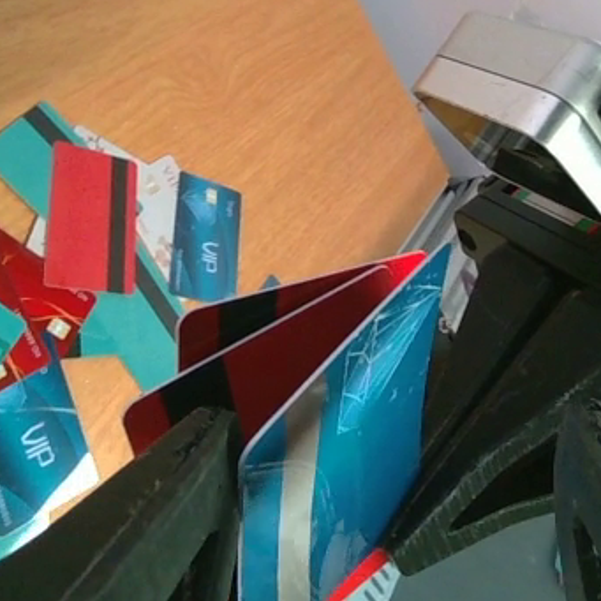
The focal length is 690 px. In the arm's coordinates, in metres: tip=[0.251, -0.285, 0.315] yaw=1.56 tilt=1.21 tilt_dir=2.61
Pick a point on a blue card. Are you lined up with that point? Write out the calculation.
Blue card: at (207, 231)
Where the gripper would land if lowered straight down: (307, 455)
Offset right in the picture ≈ 0.177 m, ignoring height (the point only appears left of the landing spot because of the viewpoint)
Offset up in the picture ≈ 0.188 m
Picture right, in the arm's axes = (cos(yaw), sin(yaw)) = (cos(1.56), sin(1.56)) = (0.011, 1.000)
Picture up, in the arm's axes = (-sin(yaw), cos(yaw)) = (-1.000, 0.011)
Move = offset right · picture right + offset up · picture up = 0.177 · (0.011, 1.000) + 0.188 · (-1.000, 0.011) = (-0.186, 0.179) m
New position = tip + move = (0.251, -0.285) + (-0.186, 0.179) = (0.065, -0.106) m
Distance to move = √((-0.186)² + 0.179²) = 0.258 m
Lined up (within 0.02 m)? 0.258 ≥ 0.02, so no
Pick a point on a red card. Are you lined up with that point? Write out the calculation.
Red card: at (92, 210)
Where the gripper would land if lowered straight down: (307, 455)
Offset right in the picture ≈ 0.095 m, ignoring height (the point only appears left of the landing spot because of the viewpoint)
Offset up in the picture ≈ 0.169 m
Picture right, in the arm's axes = (cos(yaw), sin(yaw)) = (cos(1.56), sin(1.56)) = (0.011, 1.000)
Picture up, in the arm's axes = (-sin(yaw), cos(yaw)) = (-1.000, 0.011)
Move = offset right · picture right + offset up · picture up = 0.095 · (0.011, 1.000) + 0.169 · (-1.000, 0.011) = (-0.168, 0.097) m
New position = tip + move = (0.251, -0.285) + (-0.168, 0.097) = (0.083, -0.188) m
Distance to move = √((-0.168)² + 0.097²) = 0.194 m
Lined up (within 0.02 m)? 0.194 ≥ 0.02, so no
